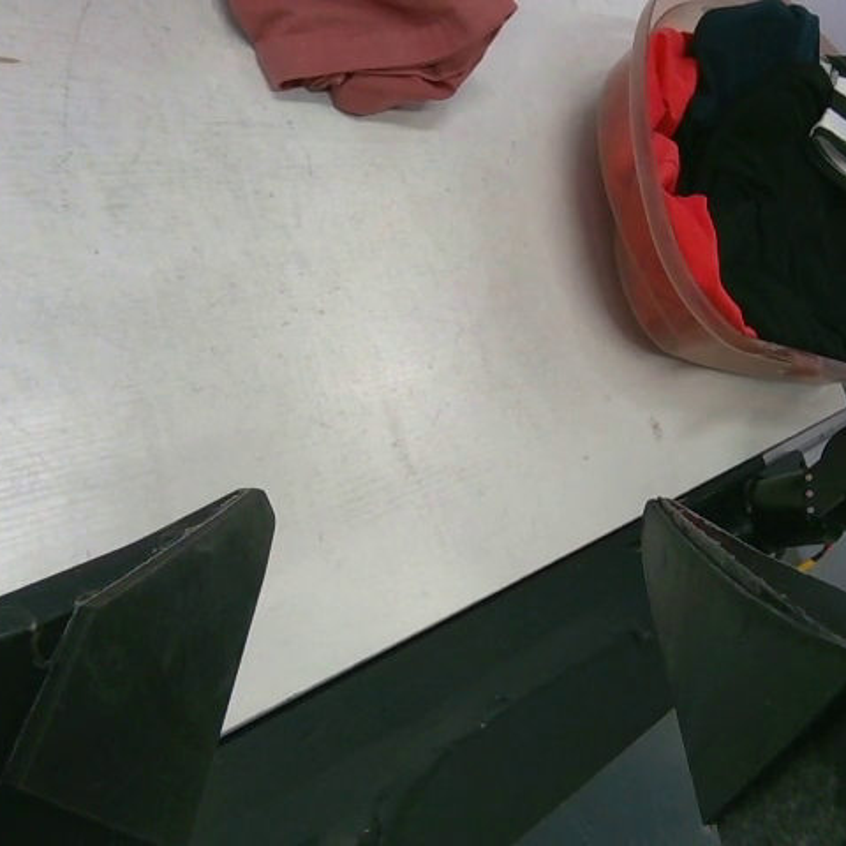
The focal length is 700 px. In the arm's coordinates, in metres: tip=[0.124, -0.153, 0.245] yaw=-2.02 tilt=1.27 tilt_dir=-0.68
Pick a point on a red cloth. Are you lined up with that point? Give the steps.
Red cloth: pixel (381, 53)
Where the gripper would land, going straight down: (185, 584)
Offset right in the picture ≈ 0.060 m
Offset up in the picture ≈ 0.318 m
Picture right, in the arm's axes = (cos(yaw), sin(yaw)) = (cos(-2.02), sin(-2.02)) = (-0.434, -0.901)
Picture up, in the arm's axes = (-sin(yaw), cos(yaw)) = (0.901, -0.434)
Move = offset right × picture right + offset up × picture up = 0.060 × (-0.434, -0.901) + 0.318 × (0.901, -0.434) = (0.260, -0.192) m
New position = tip + move = (0.124, -0.153) + (0.260, -0.192) = (0.384, -0.345) m
Length of the move = √(0.260² + (-0.192)²) = 0.323 m
Lined up (within 0.02 m)? 0.323 ≥ 0.02, so no
